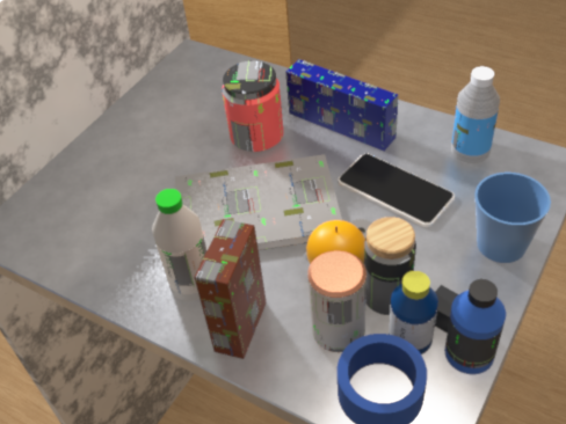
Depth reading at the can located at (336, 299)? About 78.9 cm
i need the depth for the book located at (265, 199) About 103.7 cm
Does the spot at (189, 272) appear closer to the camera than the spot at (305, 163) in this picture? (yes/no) Yes
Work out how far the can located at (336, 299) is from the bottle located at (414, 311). About 9.0 cm
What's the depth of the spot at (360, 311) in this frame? About 82.5 cm
